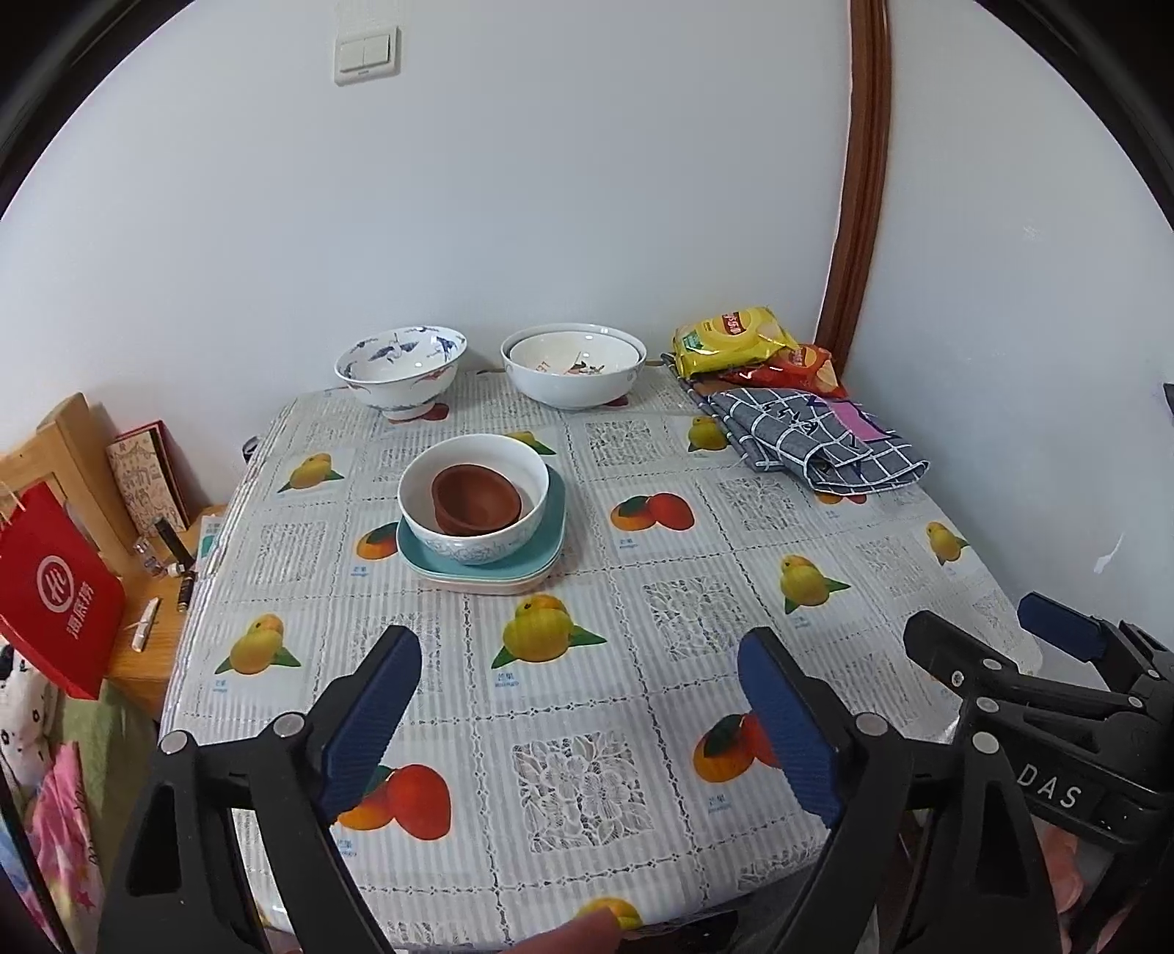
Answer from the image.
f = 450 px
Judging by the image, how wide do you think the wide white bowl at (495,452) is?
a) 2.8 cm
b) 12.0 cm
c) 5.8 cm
b)

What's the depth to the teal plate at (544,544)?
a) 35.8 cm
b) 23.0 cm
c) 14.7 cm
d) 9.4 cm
a)

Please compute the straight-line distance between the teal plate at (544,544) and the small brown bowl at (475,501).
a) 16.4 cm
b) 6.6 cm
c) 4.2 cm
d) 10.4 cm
b)

